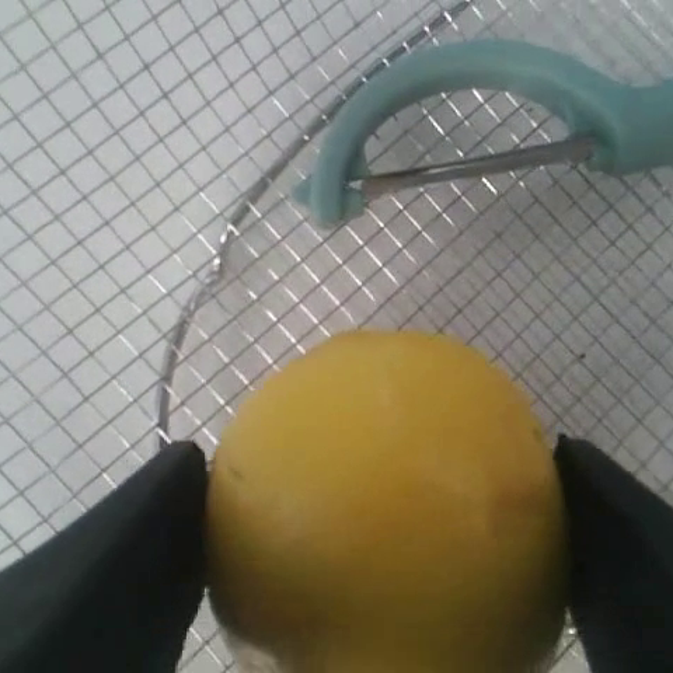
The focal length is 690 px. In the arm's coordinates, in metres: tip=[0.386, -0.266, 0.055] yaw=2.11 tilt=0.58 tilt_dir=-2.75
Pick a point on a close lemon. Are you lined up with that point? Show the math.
Close lemon: at (387, 505)
Spot straight below the gripper: (380, 489)
Offset right in the image ≈ -0.001 m
Offset up in the image ≈ 0.000 m
Image right, in the arm's axes = (cos(yaw), sin(yaw)) = (cos(2.11), sin(2.11)) = (-0.513, 0.858)
Image up, in the arm's axes = (-sin(yaw), cos(yaw)) = (-0.858, -0.513)
Move = offset right * image right + offset up * image up = -0.001 * (-0.513, 0.858) + 0.000 * (-0.858, -0.513) = (0.001, -0.001) m
Goal = tip + move = (0.386, -0.266) + (0.001, -0.001) = (0.387, -0.267) m
Distance to move = sqrt(0.001^2 + (-0.001)^2) = 0.001 m
Lined up (within 0.02 m)? 0.001 < 0.02, so yes
